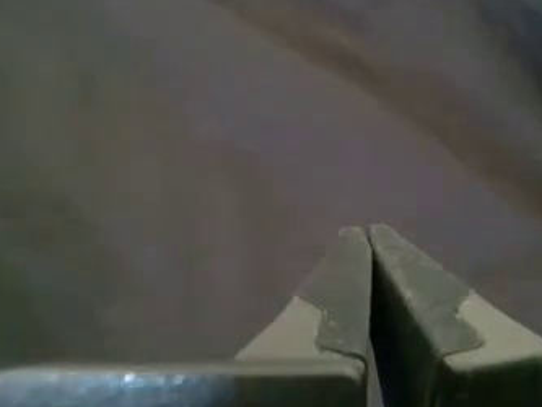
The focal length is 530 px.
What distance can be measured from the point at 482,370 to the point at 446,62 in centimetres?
22.9

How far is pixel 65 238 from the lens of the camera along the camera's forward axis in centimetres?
20.4

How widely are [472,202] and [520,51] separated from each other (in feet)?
0.288

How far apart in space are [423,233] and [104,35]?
6.56 inches

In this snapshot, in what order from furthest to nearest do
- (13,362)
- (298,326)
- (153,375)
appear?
(13,362) > (298,326) > (153,375)

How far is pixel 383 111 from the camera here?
243mm

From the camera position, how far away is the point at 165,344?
0.202m

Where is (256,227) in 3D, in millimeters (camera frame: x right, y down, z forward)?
(-6, 9, 218)

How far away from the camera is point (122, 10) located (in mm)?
240

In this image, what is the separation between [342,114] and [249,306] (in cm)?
9.5

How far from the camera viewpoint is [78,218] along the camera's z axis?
0.207m

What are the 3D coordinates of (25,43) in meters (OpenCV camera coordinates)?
(-0.105, -0.069, 0.230)

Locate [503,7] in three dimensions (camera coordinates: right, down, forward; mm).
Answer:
(120, -101, 259)

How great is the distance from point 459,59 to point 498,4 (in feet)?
0.126

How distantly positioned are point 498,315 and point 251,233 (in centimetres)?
15.3

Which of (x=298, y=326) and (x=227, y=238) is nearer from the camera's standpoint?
(x=298, y=326)

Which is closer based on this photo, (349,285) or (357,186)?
(349,285)

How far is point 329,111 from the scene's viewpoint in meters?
0.239

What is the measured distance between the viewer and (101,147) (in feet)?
0.714

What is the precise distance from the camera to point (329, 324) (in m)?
0.067

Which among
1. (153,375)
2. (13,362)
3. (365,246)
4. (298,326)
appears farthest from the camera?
(13,362)

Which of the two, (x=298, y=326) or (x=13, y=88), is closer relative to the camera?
(x=298, y=326)

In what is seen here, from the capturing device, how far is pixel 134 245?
20.8 centimetres
